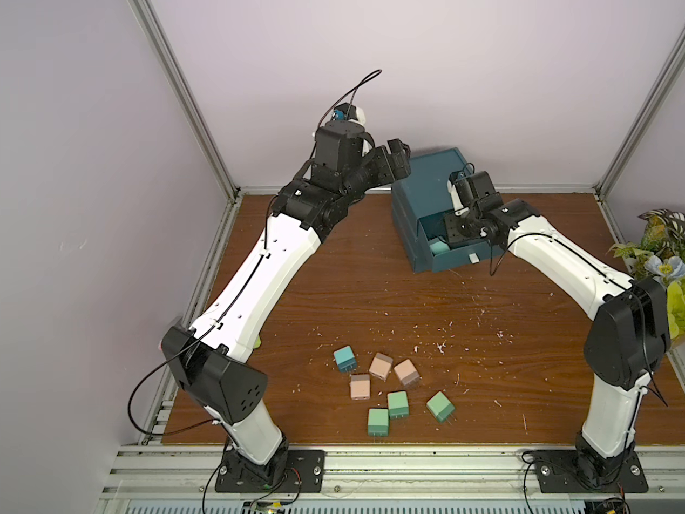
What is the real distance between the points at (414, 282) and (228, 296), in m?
0.624
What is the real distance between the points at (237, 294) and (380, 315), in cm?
54.5
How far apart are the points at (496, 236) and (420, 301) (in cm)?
39.7
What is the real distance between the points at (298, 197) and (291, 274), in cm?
10.2
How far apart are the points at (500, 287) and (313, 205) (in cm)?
65.5
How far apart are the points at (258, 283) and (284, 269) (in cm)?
3.6
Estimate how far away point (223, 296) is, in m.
0.464
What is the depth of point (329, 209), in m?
0.520
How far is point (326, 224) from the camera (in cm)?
53.2
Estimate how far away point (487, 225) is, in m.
0.644
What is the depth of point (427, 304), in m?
0.978
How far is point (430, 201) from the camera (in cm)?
90.0
